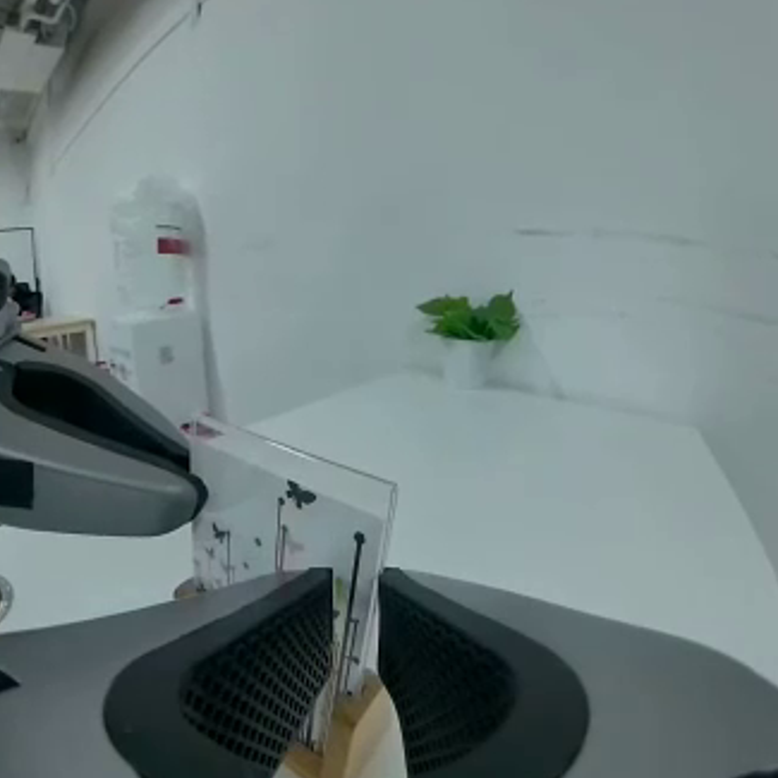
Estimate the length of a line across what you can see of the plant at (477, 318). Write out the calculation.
Real size ≈ 16.2 cm
Endpoints: (433, 321), (519, 316)
Size in the image = √((519 - 433)² + (321 - 316)²) = 86 px
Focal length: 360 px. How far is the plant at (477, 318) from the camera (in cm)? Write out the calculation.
Distance from the camera = focal length · real size / size in the image = 360 · 16.2 / 86 = 67.8 cm
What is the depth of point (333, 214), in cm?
84.1
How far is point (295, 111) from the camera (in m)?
0.83
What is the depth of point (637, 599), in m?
0.22
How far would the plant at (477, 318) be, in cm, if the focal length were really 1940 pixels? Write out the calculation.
Distance from the camera = focal length · real size / size in the image = 1940 · 16.2 / 86 = 365.4 cm
